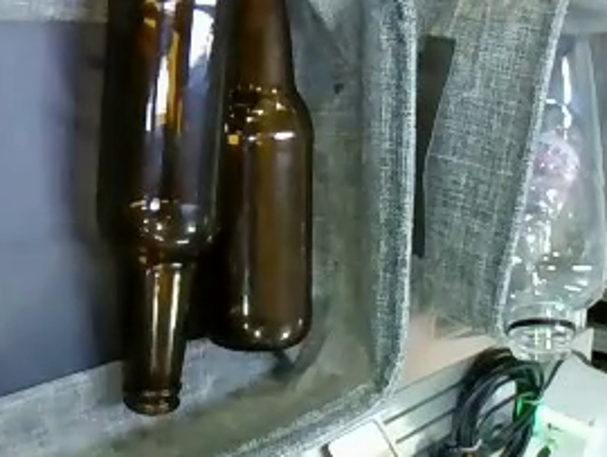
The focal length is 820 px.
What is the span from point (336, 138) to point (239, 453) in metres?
0.169

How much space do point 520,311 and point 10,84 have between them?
310mm

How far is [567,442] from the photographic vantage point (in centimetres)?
98.7

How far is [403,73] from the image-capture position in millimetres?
391

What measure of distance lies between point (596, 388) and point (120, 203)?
33.64 inches

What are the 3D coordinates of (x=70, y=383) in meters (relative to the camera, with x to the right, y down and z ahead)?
(-0.105, 0.069, 0.353)

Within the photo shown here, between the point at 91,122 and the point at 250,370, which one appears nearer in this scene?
the point at 91,122

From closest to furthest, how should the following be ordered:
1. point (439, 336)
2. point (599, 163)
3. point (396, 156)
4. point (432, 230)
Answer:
point (396, 156), point (432, 230), point (439, 336), point (599, 163)

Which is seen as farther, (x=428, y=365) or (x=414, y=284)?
(x=428, y=365)

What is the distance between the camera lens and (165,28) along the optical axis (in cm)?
31.3

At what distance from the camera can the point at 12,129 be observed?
1.039ft

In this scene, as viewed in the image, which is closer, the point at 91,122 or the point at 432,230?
the point at 91,122

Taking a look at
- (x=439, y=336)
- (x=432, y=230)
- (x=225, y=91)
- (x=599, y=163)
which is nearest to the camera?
(x=225, y=91)

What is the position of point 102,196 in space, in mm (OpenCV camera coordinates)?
(-85, -14, 338)

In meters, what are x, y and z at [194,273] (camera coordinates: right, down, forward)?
(-0.048, 0.019, 0.355)

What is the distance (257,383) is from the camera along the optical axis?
16.82 inches

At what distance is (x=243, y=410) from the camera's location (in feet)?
1.316

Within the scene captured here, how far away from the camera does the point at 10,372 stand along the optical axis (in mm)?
330

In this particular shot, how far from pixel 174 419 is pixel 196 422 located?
1.2 cm

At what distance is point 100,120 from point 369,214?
144 mm

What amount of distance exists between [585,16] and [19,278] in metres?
0.402

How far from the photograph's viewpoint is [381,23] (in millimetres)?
388

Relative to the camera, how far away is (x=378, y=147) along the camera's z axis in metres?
0.405
